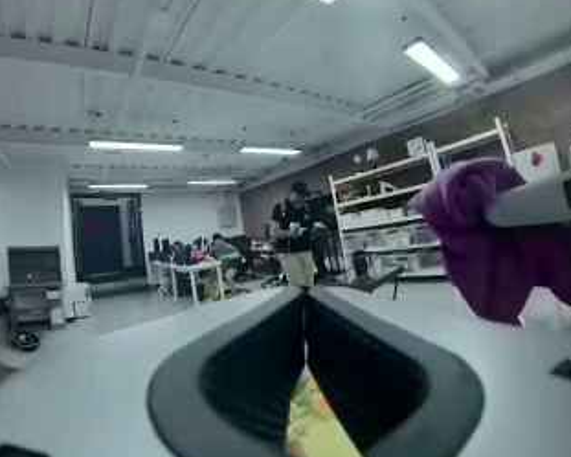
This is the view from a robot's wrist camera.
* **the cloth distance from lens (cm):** 17
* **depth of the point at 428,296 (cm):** 349
